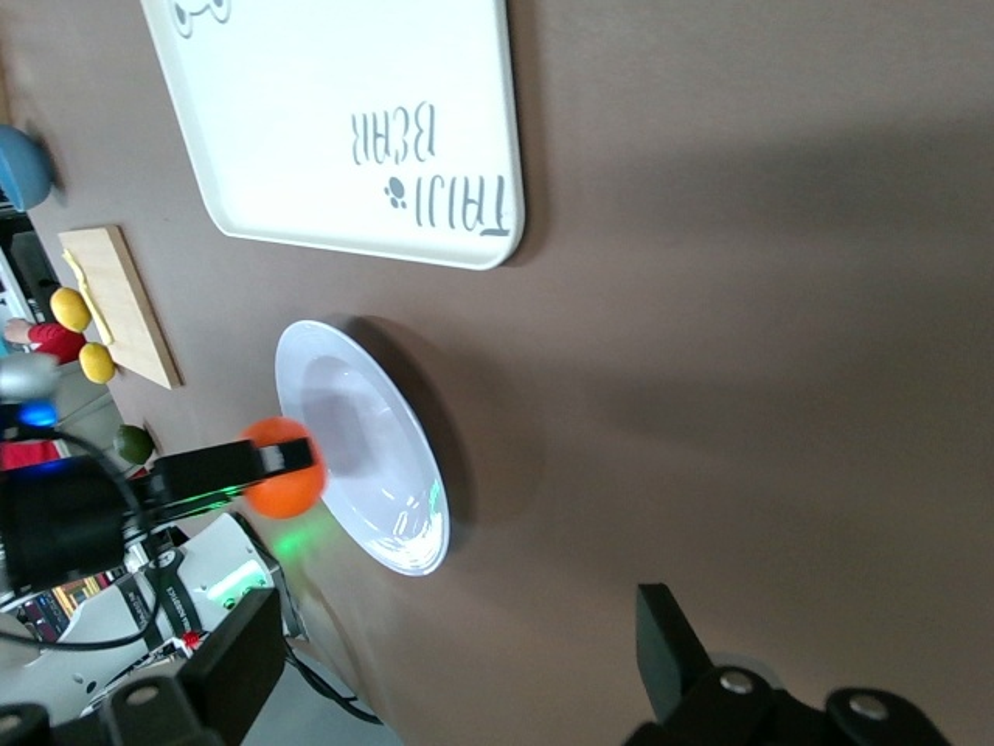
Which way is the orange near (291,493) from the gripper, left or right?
Left
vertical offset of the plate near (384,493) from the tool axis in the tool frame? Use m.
0.080 m down
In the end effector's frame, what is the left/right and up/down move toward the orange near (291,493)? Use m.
0.154 m left, 0.071 m down
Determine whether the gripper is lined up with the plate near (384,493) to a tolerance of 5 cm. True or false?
False
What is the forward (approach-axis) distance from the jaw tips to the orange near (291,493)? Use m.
About 0.312 m
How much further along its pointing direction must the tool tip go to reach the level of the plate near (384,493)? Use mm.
About 341 mm
